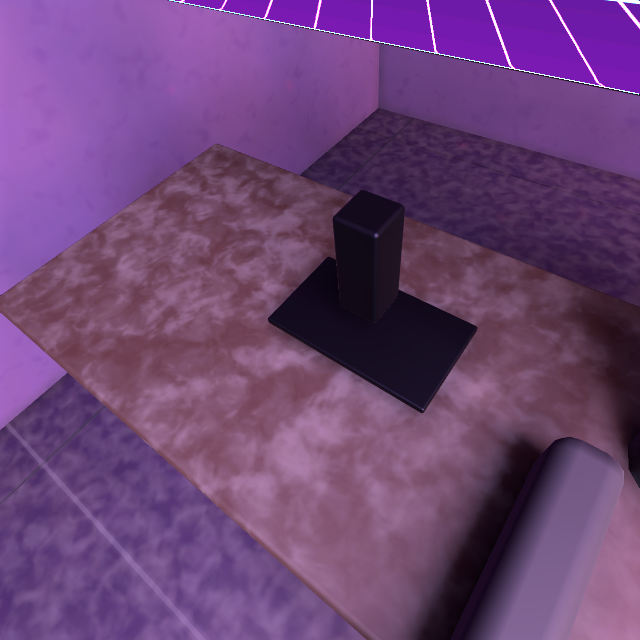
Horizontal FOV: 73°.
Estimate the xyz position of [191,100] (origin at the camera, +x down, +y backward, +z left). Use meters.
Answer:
(-0.648, -1.275, 0.379)

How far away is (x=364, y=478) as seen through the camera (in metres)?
0.438

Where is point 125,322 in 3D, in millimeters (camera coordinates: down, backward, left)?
(3, -590, 266)

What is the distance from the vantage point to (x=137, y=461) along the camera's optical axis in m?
1.157

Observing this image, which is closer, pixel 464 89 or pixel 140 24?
pixel 140 24

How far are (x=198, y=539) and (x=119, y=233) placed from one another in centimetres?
73.8

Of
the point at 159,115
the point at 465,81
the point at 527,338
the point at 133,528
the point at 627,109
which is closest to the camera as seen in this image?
the point at 527,338

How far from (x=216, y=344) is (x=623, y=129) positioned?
173.8 centimetres

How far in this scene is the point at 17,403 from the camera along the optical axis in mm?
1259

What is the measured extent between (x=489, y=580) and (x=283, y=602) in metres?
0.771

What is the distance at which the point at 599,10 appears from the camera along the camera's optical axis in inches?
8.13

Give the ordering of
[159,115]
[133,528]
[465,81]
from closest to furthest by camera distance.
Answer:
[133,528] < [159,115] < [465,81]

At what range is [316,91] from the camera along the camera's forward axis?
1.702 meters

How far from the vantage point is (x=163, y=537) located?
1037 millimetres

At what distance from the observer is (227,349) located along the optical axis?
548 mm

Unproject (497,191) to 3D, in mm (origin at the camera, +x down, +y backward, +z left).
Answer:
(-497, -1672, -687)

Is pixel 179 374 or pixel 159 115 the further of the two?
pixel 159 115

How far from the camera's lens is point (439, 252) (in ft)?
2.013

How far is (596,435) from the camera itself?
0.442 m

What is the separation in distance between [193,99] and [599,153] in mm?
1496

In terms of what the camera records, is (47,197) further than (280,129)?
No

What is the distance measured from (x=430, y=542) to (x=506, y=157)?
1.781m

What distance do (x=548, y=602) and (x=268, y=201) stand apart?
0.624 metres
